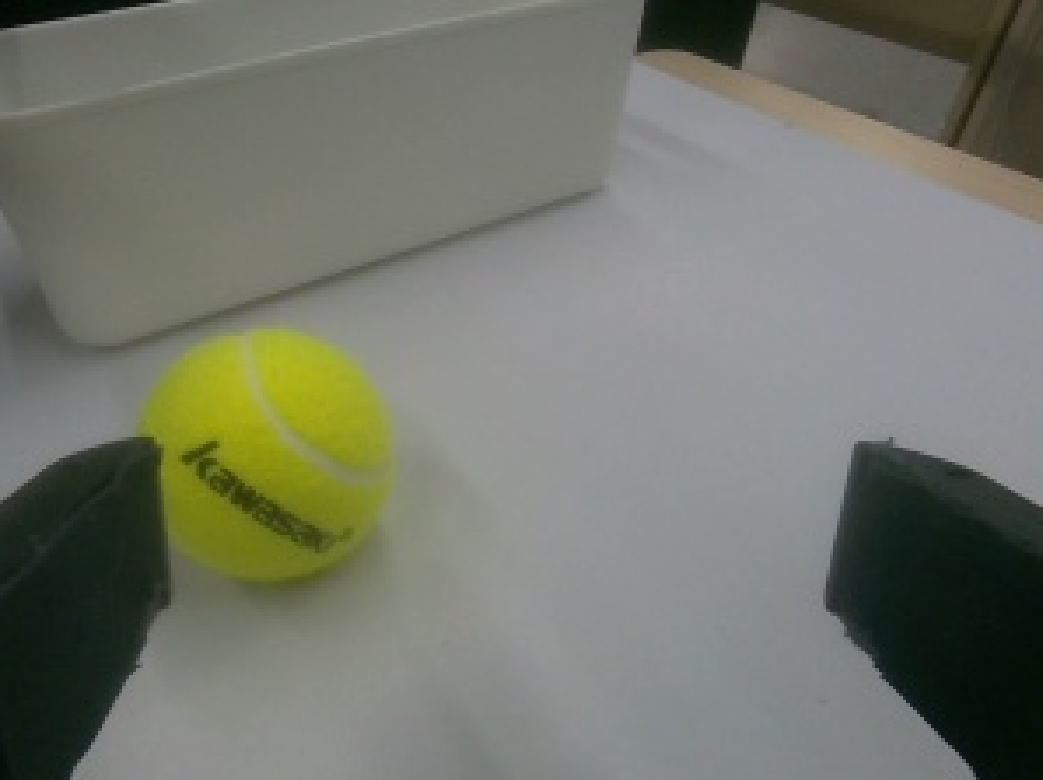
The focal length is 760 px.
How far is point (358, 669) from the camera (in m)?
0.195
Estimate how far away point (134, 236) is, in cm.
26.8
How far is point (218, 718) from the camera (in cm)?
18.6
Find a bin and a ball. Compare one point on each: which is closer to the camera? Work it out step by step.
Bin: at (299, 159), depth ≈ 28.2 cm
Ball: at (267, 456), depth ≈ 17.4 cm
Depths: 17.4 < 28.2
Answer: ball
